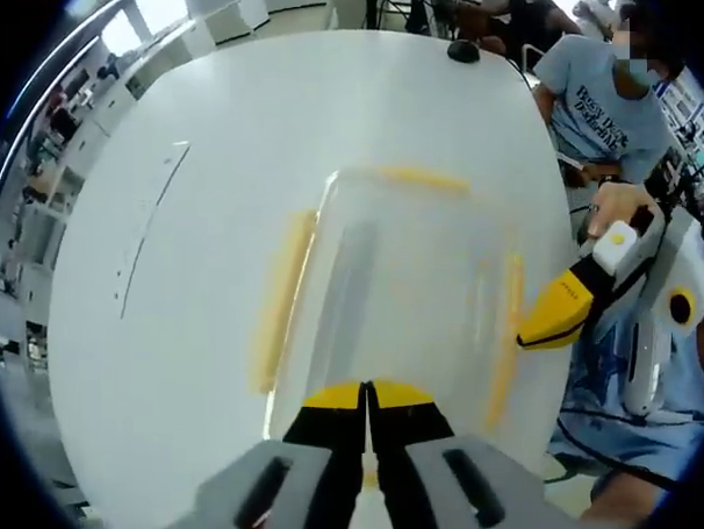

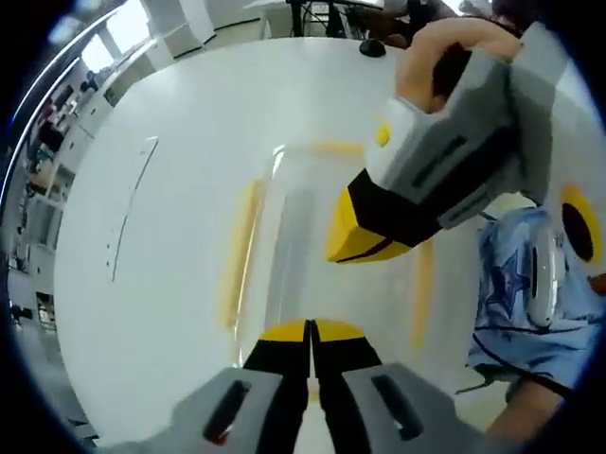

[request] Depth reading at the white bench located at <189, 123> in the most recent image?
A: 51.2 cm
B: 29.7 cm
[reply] B: 29.7 cm
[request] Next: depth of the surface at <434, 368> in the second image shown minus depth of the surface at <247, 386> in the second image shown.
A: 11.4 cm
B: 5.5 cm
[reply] A: 11.4 cm
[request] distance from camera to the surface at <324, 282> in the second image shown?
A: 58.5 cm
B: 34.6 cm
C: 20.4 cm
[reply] C: 20.4 cm
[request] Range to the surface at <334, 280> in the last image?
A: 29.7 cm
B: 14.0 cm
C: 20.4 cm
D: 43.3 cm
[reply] C: 20.4 cm
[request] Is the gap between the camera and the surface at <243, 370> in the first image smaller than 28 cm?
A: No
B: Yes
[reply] B: Yes
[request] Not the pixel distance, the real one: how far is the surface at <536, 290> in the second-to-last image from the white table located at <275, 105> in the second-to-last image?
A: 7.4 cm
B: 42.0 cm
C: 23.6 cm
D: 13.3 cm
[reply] B: 42.0 cm
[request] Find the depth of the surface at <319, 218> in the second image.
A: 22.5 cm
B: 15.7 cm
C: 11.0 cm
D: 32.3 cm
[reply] A: 22.5 cm
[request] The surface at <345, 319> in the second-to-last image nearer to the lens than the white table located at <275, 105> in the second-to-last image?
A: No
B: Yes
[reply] B: Yes
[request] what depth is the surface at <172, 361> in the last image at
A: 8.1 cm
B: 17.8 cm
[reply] B: 17.8 cm
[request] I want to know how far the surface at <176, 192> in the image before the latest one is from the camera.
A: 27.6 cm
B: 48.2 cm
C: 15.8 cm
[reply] A: 27.6 cm
